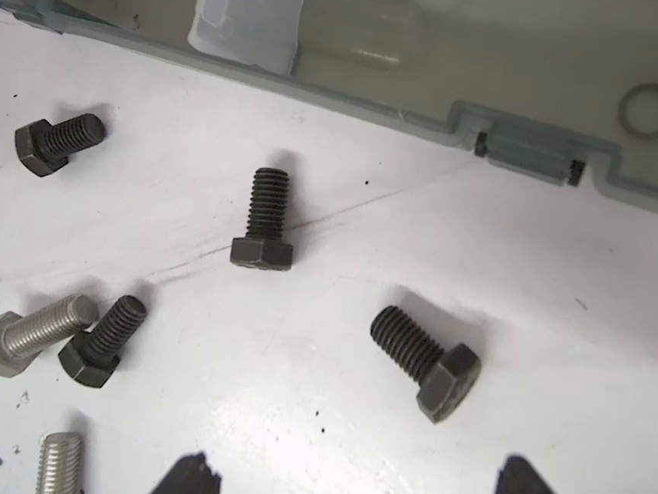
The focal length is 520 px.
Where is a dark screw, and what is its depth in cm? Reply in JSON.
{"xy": [445, 374], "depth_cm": 14.9}
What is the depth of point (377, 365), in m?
0.180
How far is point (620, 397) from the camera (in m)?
0.151
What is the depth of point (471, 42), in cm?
17.2
